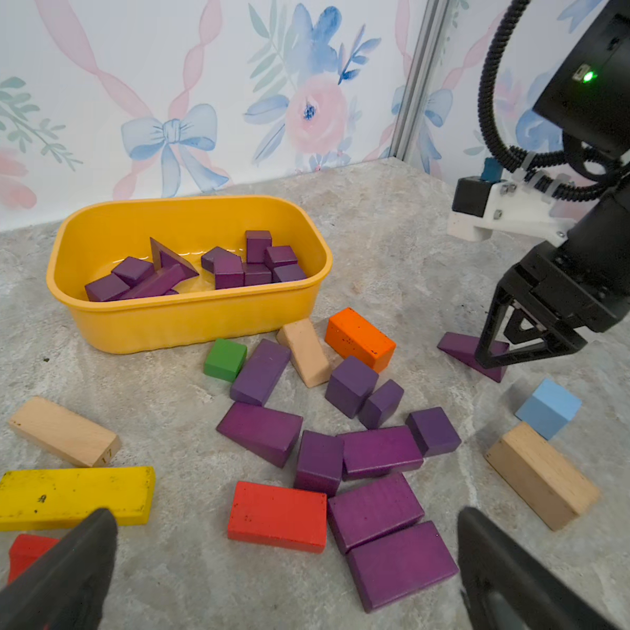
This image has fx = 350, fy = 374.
### Shifting my gaze from the dark purple wooden wedge near (461,350) to the red wooden block near (29,547) in this shot, do my eyes move left or right?
Left

### Suppose a tracker confused the two and placed the dark purple wooden wedge near (461,350) at the red wooden block near (29,547)'s location. In the image, is its error toward the left or right?
Left

### A robot reported the red wooden block near (29,547) as the less distant object compared with the dark purple wooden wedge near (461,350). Was that report accurate?
Yes

### If pixel rows were numbered from the bottom of the photo upward, which of the red wooden block near (29,547) or the dark purple wooden wedge near (461,350) would sit on a lower-numbered row?
The red wooden block

### To focus on the red wooden block near (29,547) instead of the dark purple wooden wedge near (461,350), should a photographer set the lens farther or nearer?
Nearer

